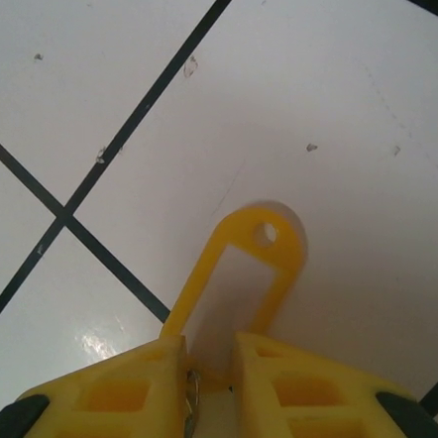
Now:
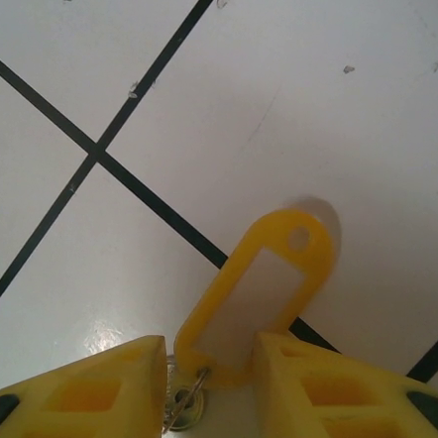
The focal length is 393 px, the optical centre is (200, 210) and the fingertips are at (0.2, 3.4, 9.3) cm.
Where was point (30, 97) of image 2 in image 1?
[0, 155]
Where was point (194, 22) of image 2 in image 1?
[162, 89]
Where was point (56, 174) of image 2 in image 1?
[25, 236]
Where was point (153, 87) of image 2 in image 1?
[120, 153]
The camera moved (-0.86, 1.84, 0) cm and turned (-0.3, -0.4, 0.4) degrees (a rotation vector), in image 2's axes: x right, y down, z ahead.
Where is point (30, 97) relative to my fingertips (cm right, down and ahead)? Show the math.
Same point in image 1: (0, 155)
Lens distortion: small
Without the rotation = (0, 155) rotated by (0.3, 0.4, -0.4) degrees = (3, 154)
Shift in y = 154 - 97 = 57 px
Pixels from centre = 154 - 210 = -56 px
Depth = (focal length · move down - pixels from centre · move ahead) / shift = (393 · 1.84 - (-56) · 0) / 57 = (723.12 - 0) / 57 = 723.12 / 57 = 12.7 cm
Right of the camera = (x - centre x) · depth / focal length = (30 - 200) · 12.7 / 393 = -5.5 cm
Down from the camera = (y - centre y) · depth / focal length = (97 - 210) · 12.7 / 393 = -3.7 cm
From the fingertips = (right, down, depth) - fingertips = (-5.5, -3.7, 12.7) - (0.2, 3.4, 9.3) = (-5.7, -7.1, 3.4) cm
Is that point where the fingertips would close? no
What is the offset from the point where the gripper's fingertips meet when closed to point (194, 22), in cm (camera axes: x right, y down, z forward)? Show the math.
Same point in image 1: (162, 89)
Lens distortion: small
Without the rotation = (162, 89) rotated by (0.3, 0.4, -0.4) degrees = (164, 87)
Shift in y = 87 - 22 = 65 px
Pixels from centre = 87 - 210 = -123 px
Depth = (focal length · move down - pixels from centre · move ahead) / shift = (393 · 1.84 - (-123) · 0) / 65 = (723.12 - 0) / 65 = 723.12 / 65 = 11.1 cm
Right of the camera = (x - centre x) · depth / focal length = (194 - 200) · 11.1 / 393 = -0.2 cm
Down from the camera = (y - centre y) · depth / focal length = (22 - 210) · 11.1 / 393 = -5.3 cm
From the fingertips = (right, down, depth) - fingertips = (-0.2, -5.3, 11.1) - (0.2, 3.4, 9.3) = (-0.4, -8.7, 1.8) cm
Is that point where the fingertips would close? no
